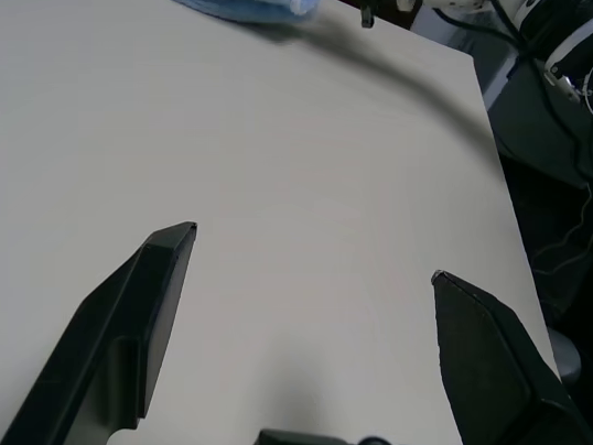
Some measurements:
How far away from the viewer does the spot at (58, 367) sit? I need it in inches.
2.7
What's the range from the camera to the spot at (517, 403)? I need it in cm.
8.2
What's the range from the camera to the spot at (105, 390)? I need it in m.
0.074
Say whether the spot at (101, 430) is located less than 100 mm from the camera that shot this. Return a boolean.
True
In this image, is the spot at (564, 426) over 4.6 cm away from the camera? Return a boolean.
True
